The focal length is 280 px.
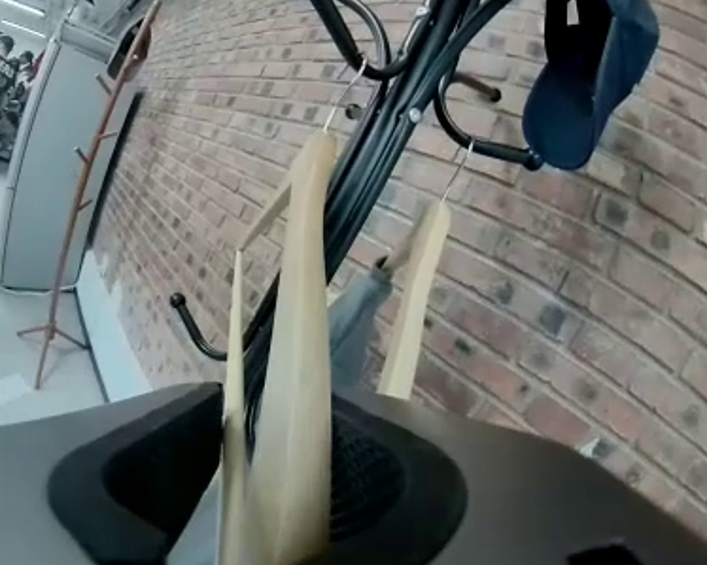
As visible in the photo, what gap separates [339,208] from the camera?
249 mm

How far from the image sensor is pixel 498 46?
0.441 meters

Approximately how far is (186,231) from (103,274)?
905mm

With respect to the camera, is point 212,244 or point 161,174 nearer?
point 212,244

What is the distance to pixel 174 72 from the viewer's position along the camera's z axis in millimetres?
962

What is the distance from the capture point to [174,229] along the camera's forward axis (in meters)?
0.851

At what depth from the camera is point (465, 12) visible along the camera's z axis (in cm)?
21.4

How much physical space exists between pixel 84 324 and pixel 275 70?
1.656 m

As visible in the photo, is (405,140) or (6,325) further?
(6,325)

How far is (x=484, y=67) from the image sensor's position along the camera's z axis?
1.492 feet

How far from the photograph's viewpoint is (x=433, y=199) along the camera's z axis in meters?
0.505

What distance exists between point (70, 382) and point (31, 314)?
22.07 inches

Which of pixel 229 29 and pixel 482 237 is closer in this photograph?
pixel 482 237

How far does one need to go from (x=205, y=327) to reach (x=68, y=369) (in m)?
0.935

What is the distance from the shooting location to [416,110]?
220 millimetres

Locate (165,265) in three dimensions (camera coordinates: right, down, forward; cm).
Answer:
(-66.5, -4.8, 87.1)

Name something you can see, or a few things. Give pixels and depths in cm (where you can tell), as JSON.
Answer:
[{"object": "blue cap", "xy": [590, 55]}, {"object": "pale wooden clothes hanger", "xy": [295, 331]}, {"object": "black coat rack", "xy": [405, 87], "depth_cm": 21.9}]

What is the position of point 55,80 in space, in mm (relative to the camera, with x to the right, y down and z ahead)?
(-1365, -979, 659)
